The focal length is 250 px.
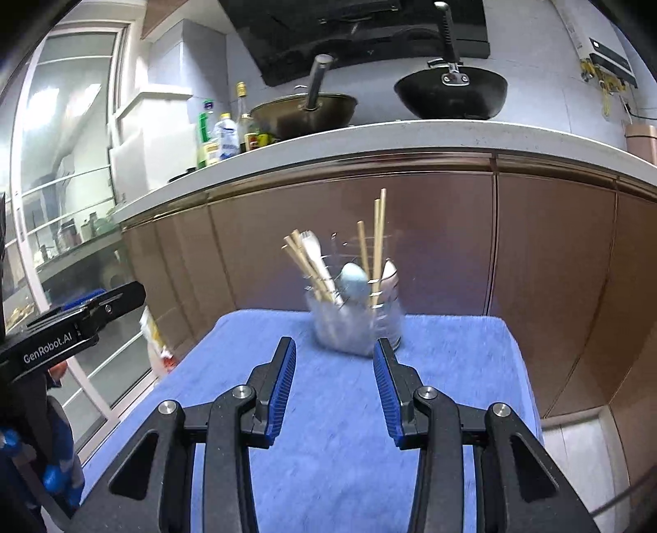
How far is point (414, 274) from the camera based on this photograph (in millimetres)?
427

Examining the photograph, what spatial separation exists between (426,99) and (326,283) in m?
0.505

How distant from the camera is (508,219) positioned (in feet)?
1.092

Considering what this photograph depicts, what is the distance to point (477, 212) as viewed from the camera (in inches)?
13.65

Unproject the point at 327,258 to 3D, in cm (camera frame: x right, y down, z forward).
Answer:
(-1.2, -3.3, 40.9)

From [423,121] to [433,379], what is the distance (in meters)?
0.369

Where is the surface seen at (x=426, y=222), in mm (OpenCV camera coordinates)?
(148, -92, 382)

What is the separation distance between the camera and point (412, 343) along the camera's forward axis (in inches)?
15.13

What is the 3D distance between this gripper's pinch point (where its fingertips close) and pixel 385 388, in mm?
41

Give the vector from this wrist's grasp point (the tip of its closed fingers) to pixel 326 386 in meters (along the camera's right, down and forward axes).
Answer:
(-0.012, 0.113, 0.204)

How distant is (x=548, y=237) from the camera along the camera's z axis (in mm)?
314

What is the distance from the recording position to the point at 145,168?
514mm

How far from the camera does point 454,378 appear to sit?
0.300 meters

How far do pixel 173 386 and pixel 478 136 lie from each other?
63.6cm

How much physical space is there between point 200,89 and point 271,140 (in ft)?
1.403

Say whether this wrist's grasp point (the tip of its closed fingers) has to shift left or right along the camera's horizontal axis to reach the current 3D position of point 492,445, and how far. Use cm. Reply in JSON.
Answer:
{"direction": "right", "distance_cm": 4.7}

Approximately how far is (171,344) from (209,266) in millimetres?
533

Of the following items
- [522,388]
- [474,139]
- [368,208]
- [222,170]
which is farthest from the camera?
[222,170]

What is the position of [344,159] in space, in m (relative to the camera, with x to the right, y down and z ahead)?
(0.016, -0.192, 0.372)

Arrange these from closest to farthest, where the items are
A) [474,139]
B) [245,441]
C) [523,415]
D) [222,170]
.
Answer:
1. [245,441]
2. [523,415]
3. [474,139]
4. [222,170]

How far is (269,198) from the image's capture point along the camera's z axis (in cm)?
44.6

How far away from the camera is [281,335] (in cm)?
46.2

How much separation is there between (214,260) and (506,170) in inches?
24.75

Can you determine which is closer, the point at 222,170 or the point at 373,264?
the point at 373,264

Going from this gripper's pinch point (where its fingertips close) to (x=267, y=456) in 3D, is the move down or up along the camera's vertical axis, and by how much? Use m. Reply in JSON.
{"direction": "down", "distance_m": 0.170}

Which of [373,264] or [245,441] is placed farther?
[373,264]

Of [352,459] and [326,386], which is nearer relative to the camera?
[352,459]
